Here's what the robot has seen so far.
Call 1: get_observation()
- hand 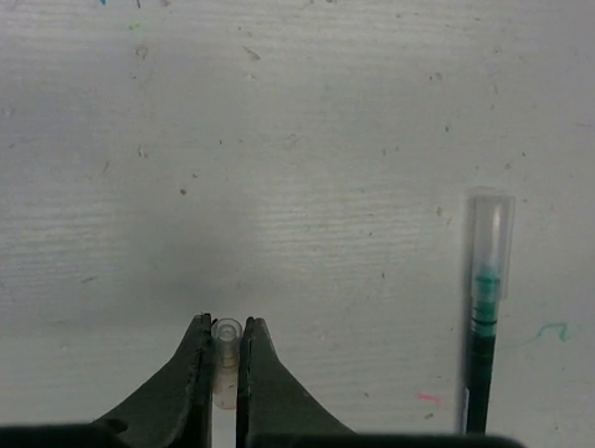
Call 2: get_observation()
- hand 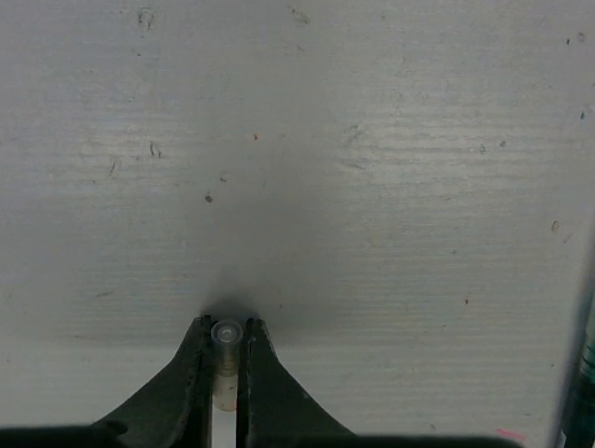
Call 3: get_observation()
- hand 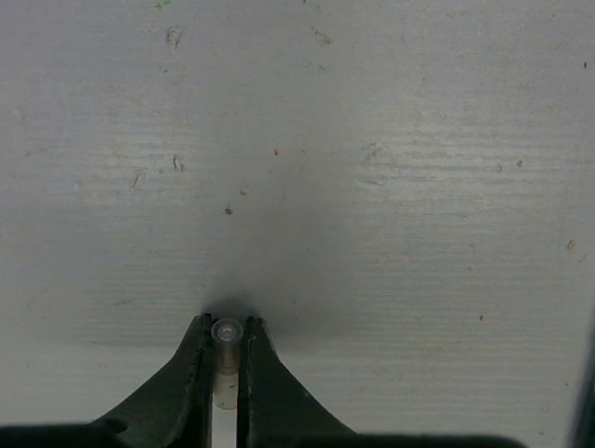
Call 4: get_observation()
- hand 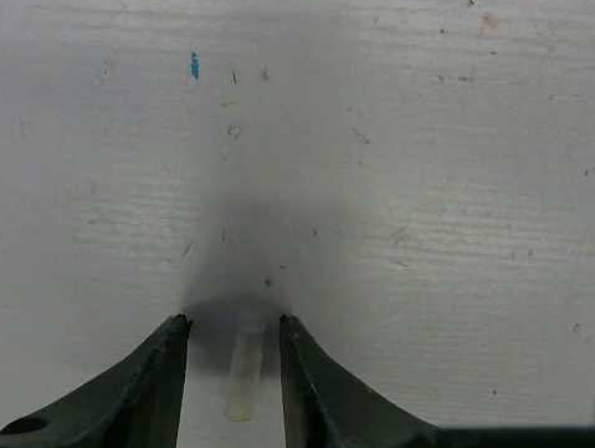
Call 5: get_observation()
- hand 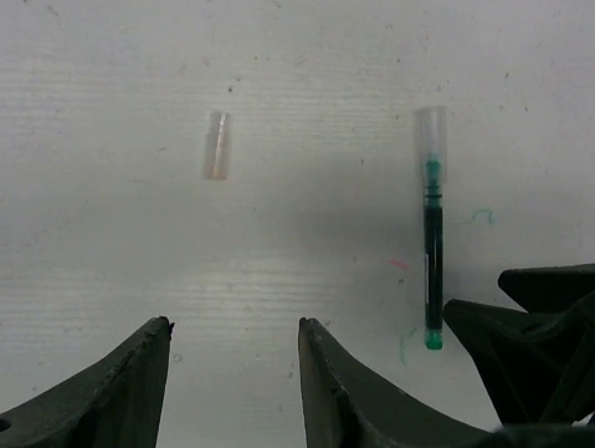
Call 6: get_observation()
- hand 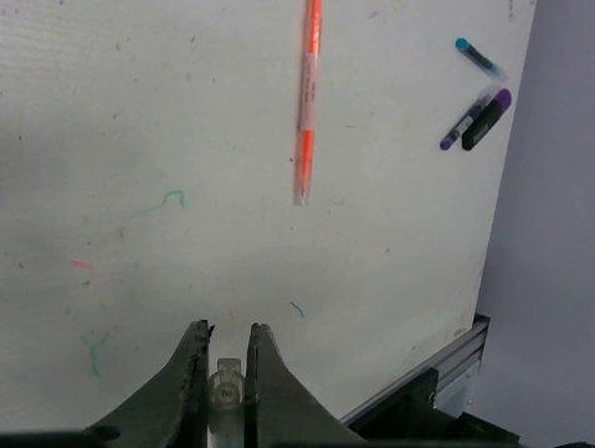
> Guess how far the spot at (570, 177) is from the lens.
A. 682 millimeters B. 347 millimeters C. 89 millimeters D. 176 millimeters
A
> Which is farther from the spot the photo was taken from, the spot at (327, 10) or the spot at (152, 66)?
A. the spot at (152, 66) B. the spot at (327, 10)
B
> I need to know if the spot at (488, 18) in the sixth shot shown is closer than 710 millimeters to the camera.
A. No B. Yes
B
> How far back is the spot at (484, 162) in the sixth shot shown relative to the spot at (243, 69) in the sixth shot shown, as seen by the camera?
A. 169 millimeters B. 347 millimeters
B
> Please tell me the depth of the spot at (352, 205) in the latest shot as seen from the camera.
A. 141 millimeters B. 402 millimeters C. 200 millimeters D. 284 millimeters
B
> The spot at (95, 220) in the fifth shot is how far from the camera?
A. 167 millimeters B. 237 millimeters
B
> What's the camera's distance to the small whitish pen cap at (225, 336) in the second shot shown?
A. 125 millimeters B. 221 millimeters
A
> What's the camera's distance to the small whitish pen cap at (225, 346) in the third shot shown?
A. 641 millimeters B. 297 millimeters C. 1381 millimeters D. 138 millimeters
D
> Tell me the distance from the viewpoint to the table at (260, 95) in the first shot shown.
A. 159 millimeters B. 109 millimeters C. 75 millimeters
A
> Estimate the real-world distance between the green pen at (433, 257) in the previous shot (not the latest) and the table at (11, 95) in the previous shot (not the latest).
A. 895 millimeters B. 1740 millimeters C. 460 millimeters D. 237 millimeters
D
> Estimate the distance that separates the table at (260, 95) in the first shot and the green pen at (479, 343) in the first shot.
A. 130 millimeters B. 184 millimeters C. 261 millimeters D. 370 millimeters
A
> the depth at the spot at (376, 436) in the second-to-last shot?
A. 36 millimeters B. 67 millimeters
B
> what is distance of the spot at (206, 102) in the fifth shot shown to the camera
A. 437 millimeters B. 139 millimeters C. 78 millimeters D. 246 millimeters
D
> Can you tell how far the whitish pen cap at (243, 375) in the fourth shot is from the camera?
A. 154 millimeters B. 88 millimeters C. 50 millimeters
A
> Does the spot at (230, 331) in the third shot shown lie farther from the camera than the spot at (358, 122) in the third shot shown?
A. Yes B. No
A
